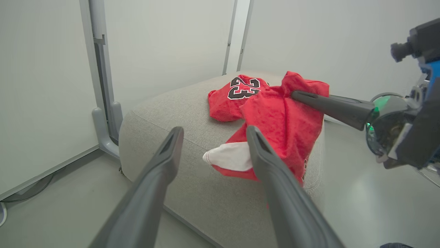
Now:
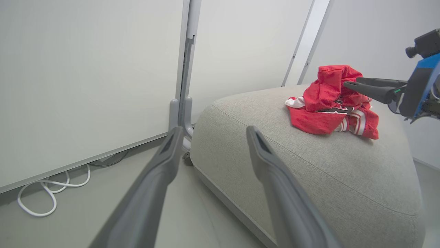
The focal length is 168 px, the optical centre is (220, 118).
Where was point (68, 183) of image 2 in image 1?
out of view
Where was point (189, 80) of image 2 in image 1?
[111, 84]
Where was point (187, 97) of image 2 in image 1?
[114, 103]
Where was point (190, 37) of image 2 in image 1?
[99, 37]
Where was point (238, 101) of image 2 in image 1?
[158, 102]
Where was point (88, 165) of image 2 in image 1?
[2, 203]
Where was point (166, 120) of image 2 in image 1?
[92, 132]
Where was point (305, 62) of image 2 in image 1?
[240, 50]
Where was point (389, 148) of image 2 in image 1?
hidden
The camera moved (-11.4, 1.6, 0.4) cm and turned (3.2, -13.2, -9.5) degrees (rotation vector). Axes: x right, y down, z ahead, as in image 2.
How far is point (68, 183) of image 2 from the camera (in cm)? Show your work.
Match in image 1: out of view, so can't triangulate
Depth ~ 54.2 cm
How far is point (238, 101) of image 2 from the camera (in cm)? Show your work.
Match in image 1: (158, 102)
Lens distortion: small
With the camera's turn undone = (158, 102) rotated by (-3.2, 13.2, 9.5) degrees = (202, 106)
Parallax in x = 202 - 238 = -36 px
Pixels from centre = 202 - 220 = -18 px
Depth = (focal length * move right - pixels from centre * move ahead) / parallax = (168 * (-11.4) - (-18) * 0.4) / (-36) = (-1915.2 - (-7.2)) / (-36) = -1908 / (-36) = 53.0 cm
